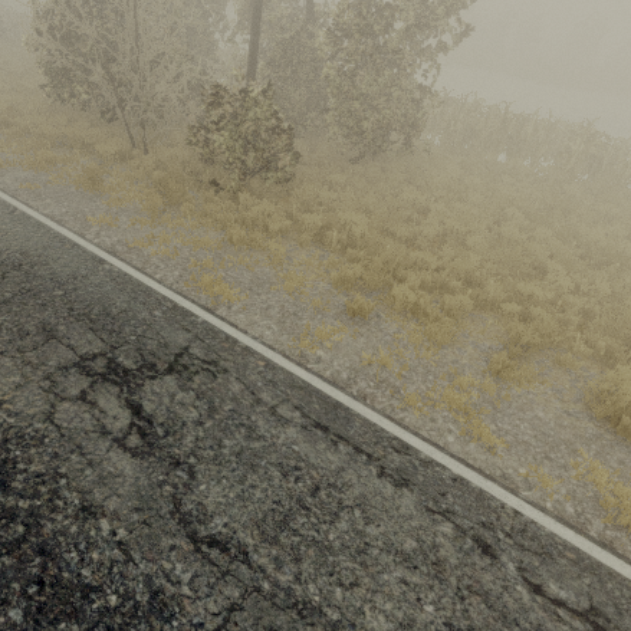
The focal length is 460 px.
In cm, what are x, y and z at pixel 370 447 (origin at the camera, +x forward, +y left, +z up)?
(535, -61, -149)

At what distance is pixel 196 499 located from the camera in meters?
4.46

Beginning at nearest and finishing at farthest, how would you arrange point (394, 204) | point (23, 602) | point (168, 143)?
1. point (23, 602)
2. point (394, 204)
3. point (168, 143)

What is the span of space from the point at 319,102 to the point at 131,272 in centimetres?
971

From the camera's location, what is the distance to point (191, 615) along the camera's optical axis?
3689 millimetres

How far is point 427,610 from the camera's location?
4.02 metres

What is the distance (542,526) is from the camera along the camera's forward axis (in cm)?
489

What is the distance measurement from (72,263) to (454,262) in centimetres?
700

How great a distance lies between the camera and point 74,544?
3.97 metres

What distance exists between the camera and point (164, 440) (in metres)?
4.95

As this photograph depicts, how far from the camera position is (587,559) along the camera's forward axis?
4.66 metres

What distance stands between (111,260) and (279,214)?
408 centimetres

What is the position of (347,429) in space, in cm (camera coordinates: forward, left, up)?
(553, -36, -132)

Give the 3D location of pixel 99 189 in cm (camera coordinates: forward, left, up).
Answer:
(1045, 508, 299)

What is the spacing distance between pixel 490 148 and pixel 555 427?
1311cm

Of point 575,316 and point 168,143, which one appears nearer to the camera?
point 575,316

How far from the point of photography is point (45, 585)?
3.69 m

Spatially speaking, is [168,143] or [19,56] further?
[19,56]

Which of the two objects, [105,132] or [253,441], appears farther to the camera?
[105,132]

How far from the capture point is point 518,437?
6.04 meters

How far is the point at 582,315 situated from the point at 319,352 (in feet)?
17.8

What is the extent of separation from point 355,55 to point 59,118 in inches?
354

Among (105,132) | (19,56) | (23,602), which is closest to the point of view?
(23,602)
